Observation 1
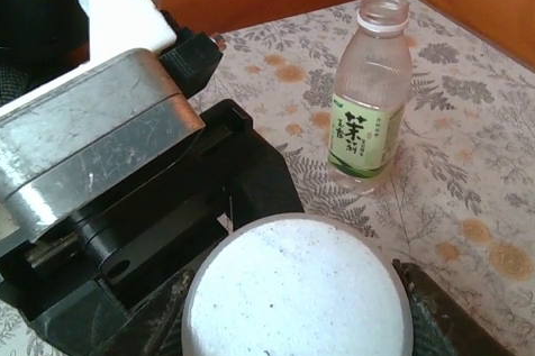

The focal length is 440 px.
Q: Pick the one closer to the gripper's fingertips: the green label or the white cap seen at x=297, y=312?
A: The white cap.
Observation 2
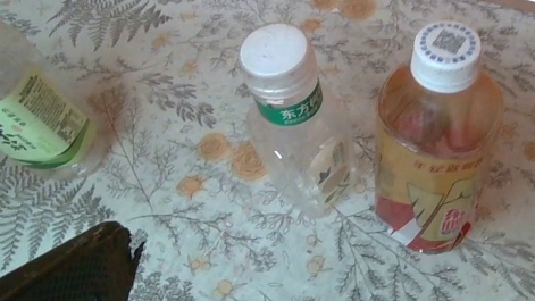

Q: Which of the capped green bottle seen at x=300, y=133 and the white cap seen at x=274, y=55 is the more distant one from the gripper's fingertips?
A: The capped green bottle.
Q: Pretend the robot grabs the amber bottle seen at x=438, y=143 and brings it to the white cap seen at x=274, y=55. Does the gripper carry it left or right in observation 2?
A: Left.
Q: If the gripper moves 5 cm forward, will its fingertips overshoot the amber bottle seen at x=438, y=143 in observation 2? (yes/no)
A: No.
